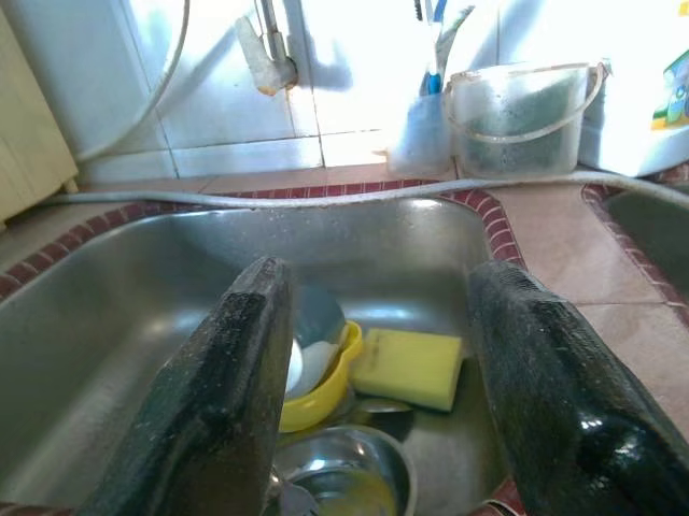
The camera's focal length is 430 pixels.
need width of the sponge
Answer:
The sponge has a width of 8.9 centimetres.
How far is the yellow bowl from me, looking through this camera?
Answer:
The yellow bowl is at a depth of 34.8 centimetres.
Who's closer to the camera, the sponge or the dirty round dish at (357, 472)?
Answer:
Between the sponge and the dirty round dish at (357, 472), the one that comes first in depth is the dirty round dish.
